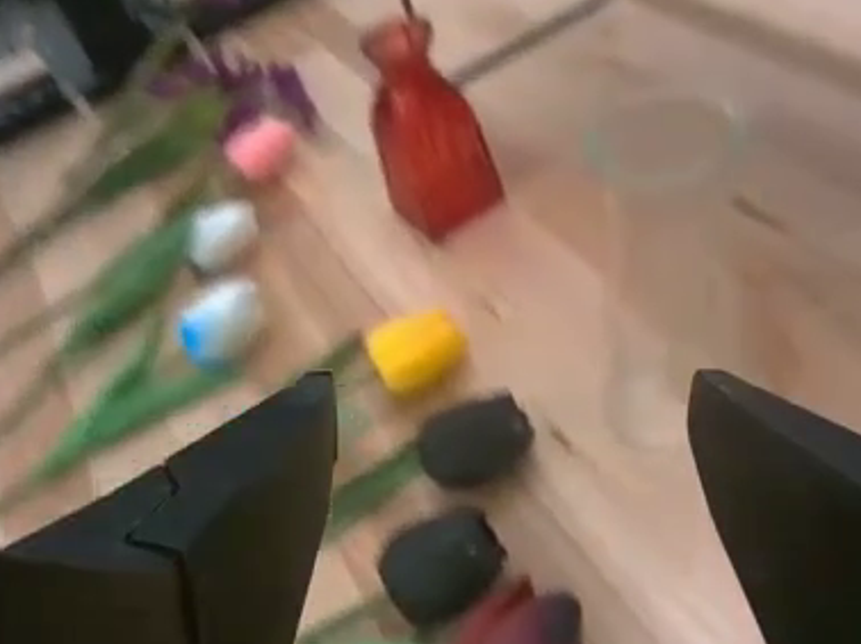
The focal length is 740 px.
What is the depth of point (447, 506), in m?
0.303
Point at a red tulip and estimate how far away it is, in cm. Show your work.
Position in the image: (520, 640)
Edges: (458, 628), (579, 628)
Span in the image = 579 − 458 = 121 px
Real span ≈ 4.2 cm
Depth = focal length × real span ÷ span in the image = 740 × 4.2 ÷ 121 = 25.7 cm
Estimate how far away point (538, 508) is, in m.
0.294
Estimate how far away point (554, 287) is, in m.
0.369
